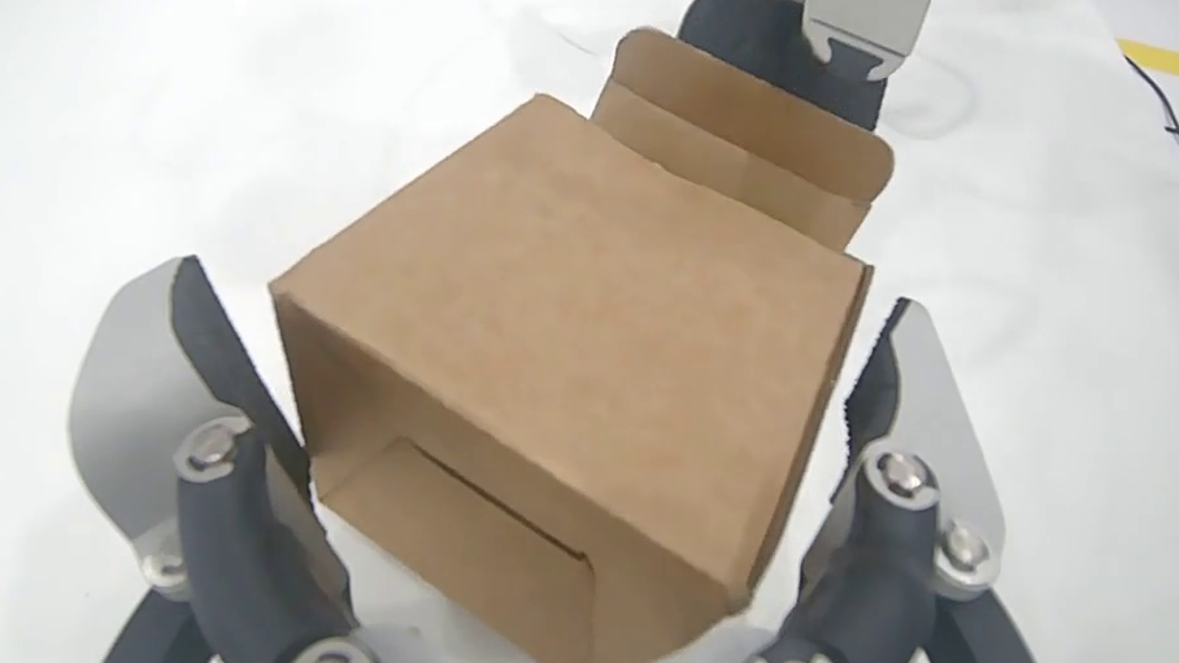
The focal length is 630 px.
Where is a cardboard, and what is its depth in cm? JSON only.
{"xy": [565, 366], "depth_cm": 8.9}
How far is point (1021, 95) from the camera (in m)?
0.296
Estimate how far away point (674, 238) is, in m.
0.109
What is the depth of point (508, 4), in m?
0.292
